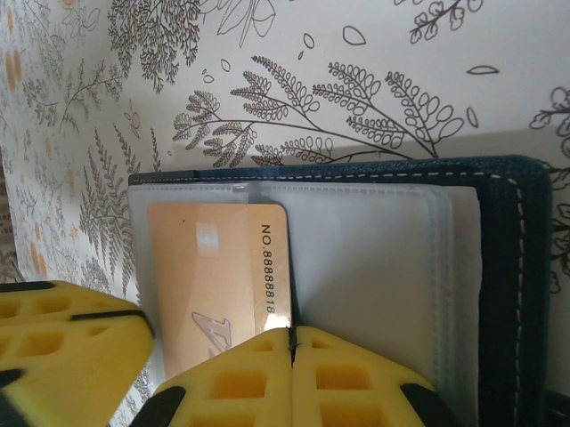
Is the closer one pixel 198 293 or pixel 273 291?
pixel 273 291

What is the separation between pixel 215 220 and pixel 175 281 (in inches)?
1.55

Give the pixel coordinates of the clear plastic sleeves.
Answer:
[374,267]

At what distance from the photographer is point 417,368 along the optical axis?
0.073 metres

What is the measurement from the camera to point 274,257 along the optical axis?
95 mm

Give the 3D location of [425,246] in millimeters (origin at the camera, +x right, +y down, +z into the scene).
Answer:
(28, 7, 70)

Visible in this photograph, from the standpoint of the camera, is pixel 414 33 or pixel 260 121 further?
pixel 260 121

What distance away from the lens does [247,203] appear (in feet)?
0.336

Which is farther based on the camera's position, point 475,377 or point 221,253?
point 221,253

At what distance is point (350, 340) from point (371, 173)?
4.0 cm

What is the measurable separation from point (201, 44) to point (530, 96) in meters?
0.099

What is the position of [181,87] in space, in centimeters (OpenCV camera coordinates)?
(-4.0, -4.7, 12.9)

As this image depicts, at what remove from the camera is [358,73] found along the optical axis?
0.077 meters

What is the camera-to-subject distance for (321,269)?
0.286ft

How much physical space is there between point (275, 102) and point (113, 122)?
12.1 cm

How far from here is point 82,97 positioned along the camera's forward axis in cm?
20.8

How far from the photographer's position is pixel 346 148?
8.3cm

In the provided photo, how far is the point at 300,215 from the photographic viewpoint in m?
0.089
